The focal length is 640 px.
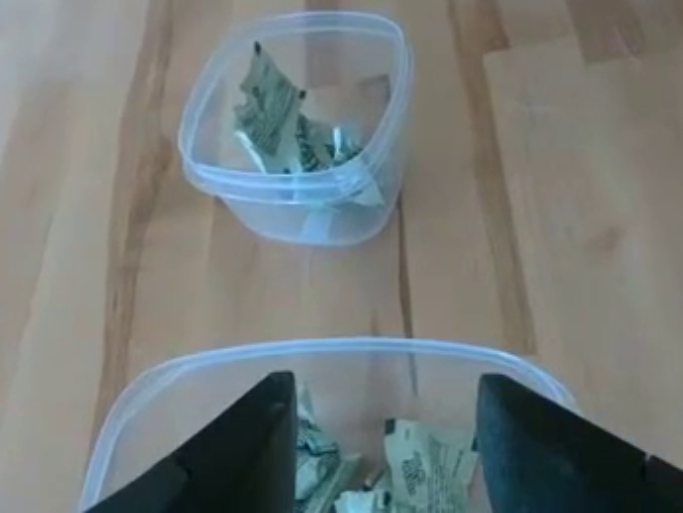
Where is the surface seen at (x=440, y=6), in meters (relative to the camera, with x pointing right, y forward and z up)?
(0.050, 0.333, 0.127)

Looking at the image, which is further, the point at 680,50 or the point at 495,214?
the point at 680,50

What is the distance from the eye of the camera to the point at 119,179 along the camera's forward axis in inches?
12.66

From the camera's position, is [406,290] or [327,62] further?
[327,62]

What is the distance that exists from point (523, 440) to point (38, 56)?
15.85 inches

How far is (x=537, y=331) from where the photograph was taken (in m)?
0.230

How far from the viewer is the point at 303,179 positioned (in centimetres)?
21.7

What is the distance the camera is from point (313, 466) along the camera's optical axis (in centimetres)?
20.4

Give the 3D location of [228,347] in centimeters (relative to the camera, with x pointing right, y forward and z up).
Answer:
(-4.5, 25.6, -3.7)

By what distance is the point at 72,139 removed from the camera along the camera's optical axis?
1.138ft

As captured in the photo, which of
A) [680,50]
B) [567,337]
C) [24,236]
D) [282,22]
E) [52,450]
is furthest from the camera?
[282,22]

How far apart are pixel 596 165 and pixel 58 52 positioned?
317 millimetres

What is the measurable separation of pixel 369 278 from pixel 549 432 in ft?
0.586

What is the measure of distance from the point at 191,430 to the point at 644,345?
0.545 ft

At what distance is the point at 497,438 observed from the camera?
0.306 feet

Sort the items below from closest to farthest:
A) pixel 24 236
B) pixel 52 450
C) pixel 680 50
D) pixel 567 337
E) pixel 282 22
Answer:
1. pixel 567 337
2. pixel 52 450
3. pixel 680 50
4. pixel 24 236
5. pixel 282 22

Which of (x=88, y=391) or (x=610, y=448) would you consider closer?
(x=610, y=448)

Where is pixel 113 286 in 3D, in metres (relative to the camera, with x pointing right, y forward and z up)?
(-0.103, 0.287, -0.014)

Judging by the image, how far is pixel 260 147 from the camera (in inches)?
9.91

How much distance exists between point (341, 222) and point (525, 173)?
0.258 feet

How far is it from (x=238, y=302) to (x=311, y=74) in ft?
0.429

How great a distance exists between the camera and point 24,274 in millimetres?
303

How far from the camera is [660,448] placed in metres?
0.200
